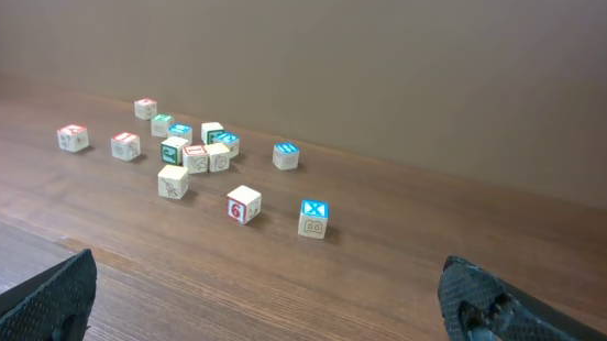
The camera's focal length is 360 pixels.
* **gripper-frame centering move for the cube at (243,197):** 30 millimeters left, 159 millimeters down.
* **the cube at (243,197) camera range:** 414 millimeters.
